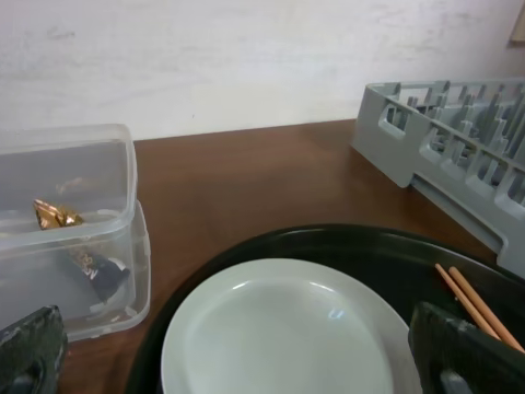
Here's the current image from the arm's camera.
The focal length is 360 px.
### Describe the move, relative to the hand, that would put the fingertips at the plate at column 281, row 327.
3.5 cm to the right, 15.4 cm down, 14.6 cm forward

